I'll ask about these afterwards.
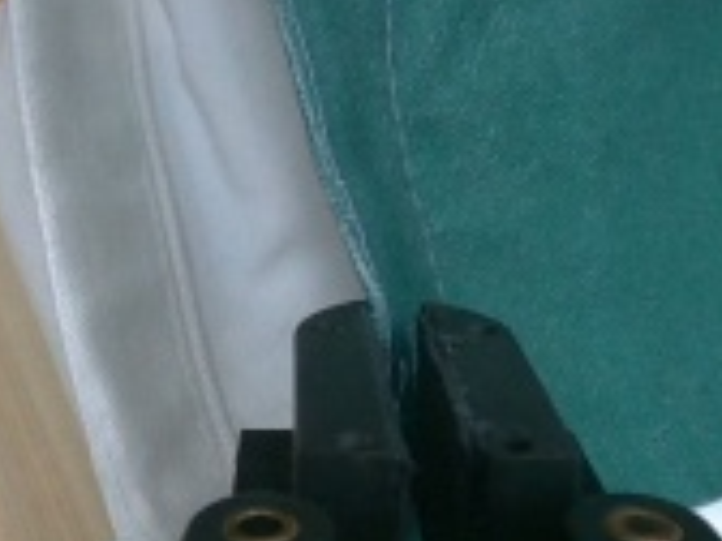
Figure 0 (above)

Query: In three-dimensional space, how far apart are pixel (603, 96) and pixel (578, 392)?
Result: The distance separating pixel (603, 96) and pixel (578, 392) is roughly 6 centimetres.
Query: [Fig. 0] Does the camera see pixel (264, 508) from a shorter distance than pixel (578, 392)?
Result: Yes
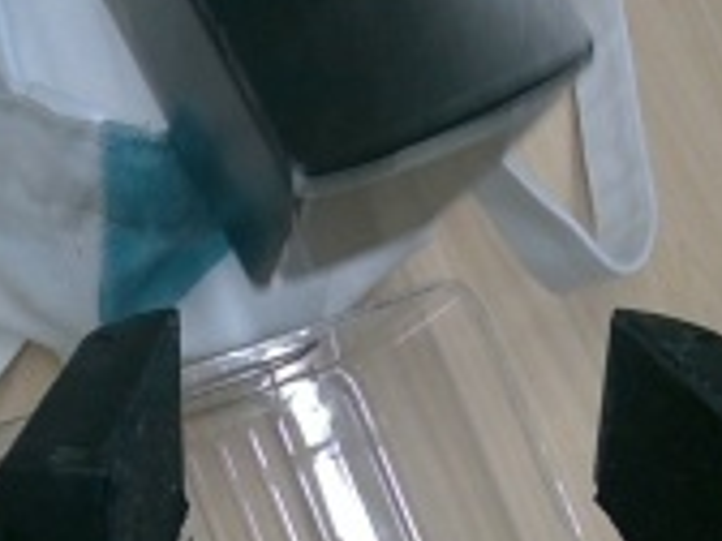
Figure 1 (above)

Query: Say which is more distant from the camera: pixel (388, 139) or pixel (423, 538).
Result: Of pixel (388, 139) and pixel (423, 538), the one with the larger depth is pixel (423, 538).
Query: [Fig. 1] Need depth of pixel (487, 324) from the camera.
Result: The distance between the camera and pixel (487, 324) comes out to 33 centimetres.
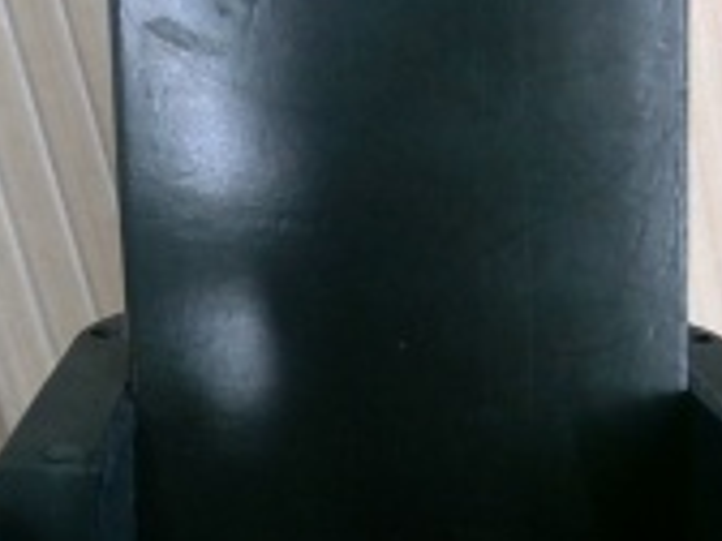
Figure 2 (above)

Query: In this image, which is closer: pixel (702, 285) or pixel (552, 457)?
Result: In this photo, of pixel (702, 285) and pixel (552, 457), the one closer to the camera is pixel (552, 457).
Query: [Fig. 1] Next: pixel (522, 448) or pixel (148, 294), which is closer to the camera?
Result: Of pixel (522, 448) and pixel (148, 294), the lower depth value goes to pixel (148, 294).
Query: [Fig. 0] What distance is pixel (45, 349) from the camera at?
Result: From the lens, pixel (45, 349) is about 17 centimetres away.
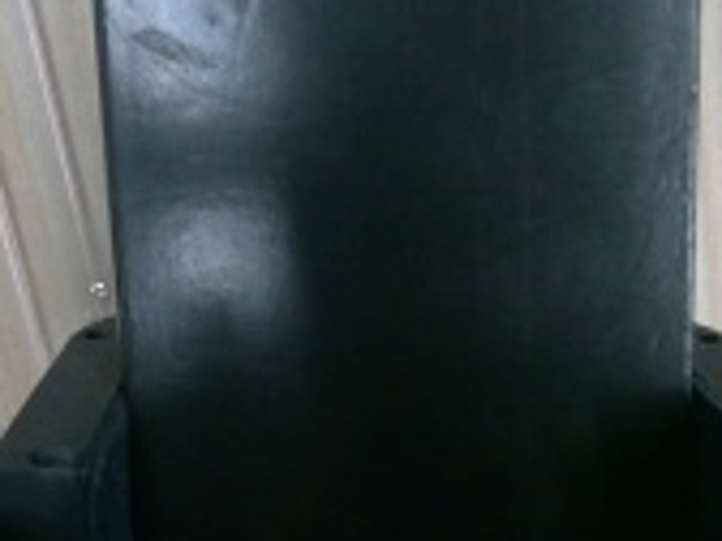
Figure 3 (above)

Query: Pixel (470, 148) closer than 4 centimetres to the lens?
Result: No
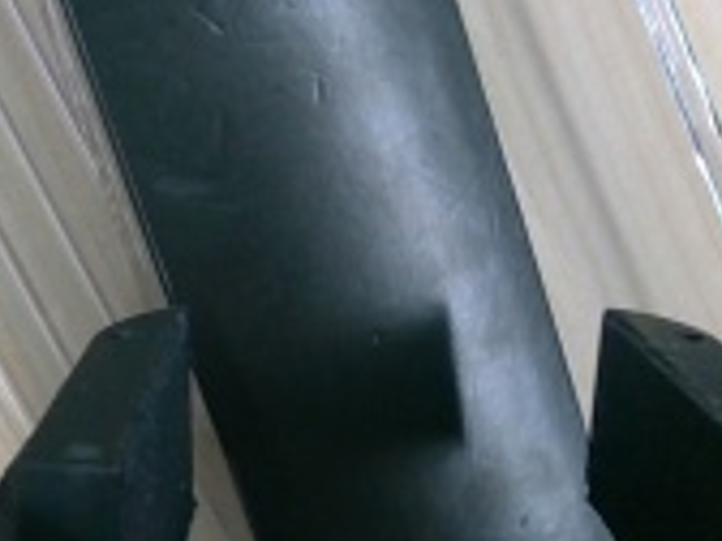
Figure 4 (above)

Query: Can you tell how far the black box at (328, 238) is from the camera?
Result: The black box at (328, 238) has a depth from the camera of 12 centimetres.
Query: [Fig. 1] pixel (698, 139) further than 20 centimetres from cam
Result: Yes
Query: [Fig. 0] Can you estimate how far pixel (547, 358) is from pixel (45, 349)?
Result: distance from pixel (45, 349) to pixel (547, 358) is roughly 9 centimetres
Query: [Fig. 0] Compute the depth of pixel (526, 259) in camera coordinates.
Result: The distance between the camera and pixel (526, 259) comes out to 17 centimetres.
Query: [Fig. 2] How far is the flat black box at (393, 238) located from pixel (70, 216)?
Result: The estimated distance from pixel (70, 216) to the flat black box at (393, 238) is 12 centimetres.
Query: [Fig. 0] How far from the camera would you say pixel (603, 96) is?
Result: Seen from the camera, pixel (603, 96) lies at a depth of 19 centimetres.
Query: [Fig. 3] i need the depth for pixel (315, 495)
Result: By my estimate, pixel (315, 495) is 8 centimetres from the camera.
